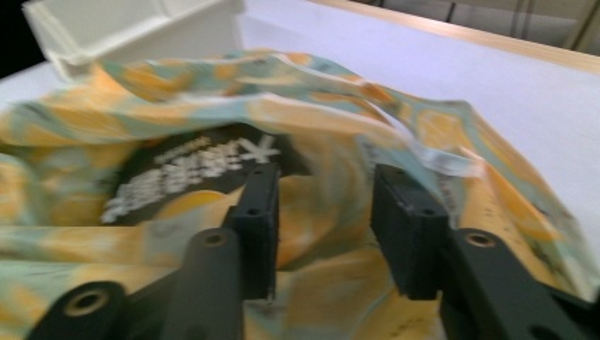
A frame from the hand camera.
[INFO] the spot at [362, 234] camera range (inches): 4.9
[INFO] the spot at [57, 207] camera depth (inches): 6.7
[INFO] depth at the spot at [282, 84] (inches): 6.6
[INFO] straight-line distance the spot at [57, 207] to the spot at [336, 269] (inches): 6.3
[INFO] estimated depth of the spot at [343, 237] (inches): 4.9
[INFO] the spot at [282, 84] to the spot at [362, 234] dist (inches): 3.6
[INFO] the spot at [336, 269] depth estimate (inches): 4.5
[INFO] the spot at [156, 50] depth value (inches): 12.5
